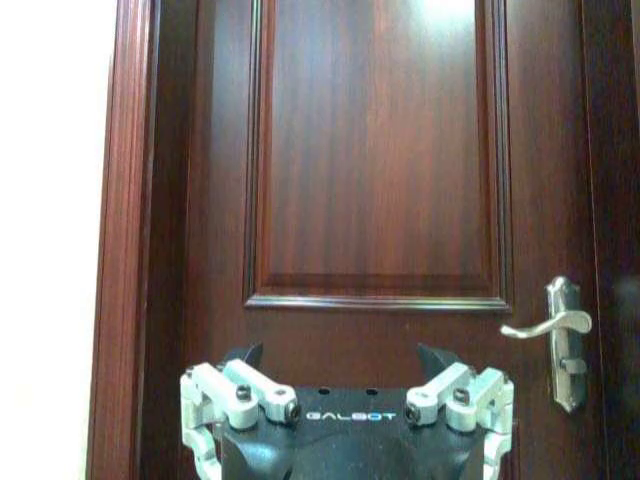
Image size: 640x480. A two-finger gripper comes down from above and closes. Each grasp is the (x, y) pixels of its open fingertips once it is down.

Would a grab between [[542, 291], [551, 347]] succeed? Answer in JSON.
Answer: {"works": true}

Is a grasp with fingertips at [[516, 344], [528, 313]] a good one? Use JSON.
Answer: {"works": true}

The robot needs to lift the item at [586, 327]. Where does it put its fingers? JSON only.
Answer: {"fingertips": [[535, 308], [538, 340]]}

